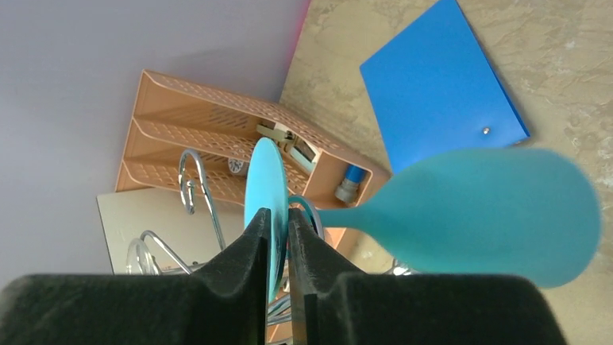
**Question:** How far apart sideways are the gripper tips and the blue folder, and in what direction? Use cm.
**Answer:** right 20.6 cm

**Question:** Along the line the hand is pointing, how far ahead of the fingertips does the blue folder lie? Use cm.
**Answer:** approx. 26.1 cm

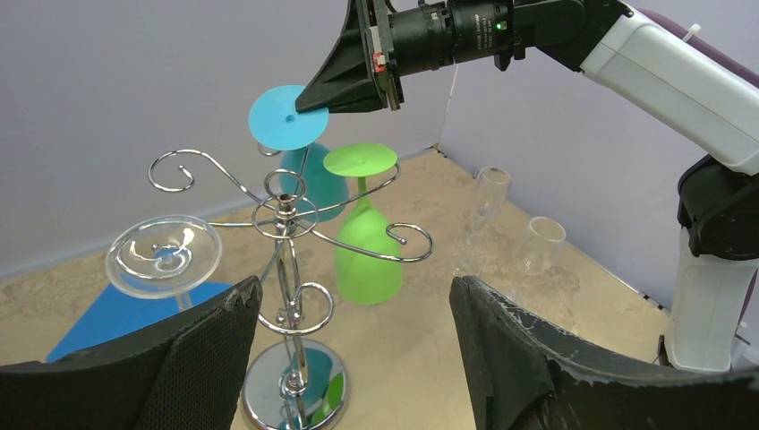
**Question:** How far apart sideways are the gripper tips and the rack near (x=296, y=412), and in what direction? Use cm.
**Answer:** left 10.7 cm

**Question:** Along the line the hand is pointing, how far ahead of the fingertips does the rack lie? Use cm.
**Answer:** approx. 6.8 cm

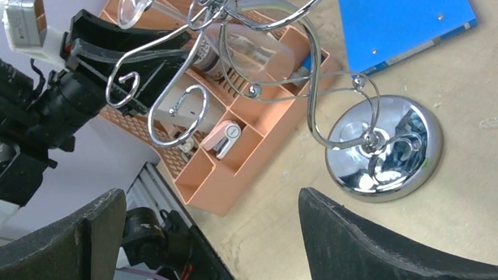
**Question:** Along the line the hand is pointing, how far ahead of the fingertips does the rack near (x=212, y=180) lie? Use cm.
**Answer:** approx. 24.7 cm

